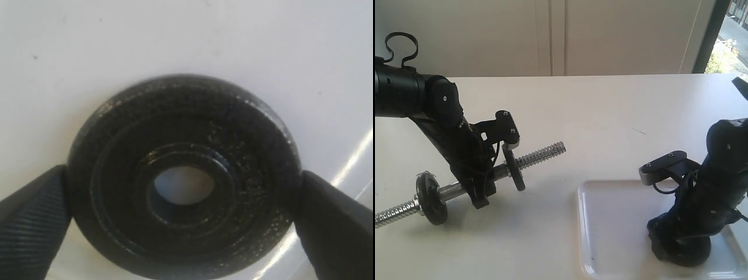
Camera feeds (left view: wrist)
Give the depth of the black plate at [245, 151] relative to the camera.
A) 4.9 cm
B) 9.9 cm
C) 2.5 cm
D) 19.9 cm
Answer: B
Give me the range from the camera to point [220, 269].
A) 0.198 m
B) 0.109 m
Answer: B
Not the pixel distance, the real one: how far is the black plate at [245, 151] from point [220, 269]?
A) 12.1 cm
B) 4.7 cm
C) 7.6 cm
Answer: B
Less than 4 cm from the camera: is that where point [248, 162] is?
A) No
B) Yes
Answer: A
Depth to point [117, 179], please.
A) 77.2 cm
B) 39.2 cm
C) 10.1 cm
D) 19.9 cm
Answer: C
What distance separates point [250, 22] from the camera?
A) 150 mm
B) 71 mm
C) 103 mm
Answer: C
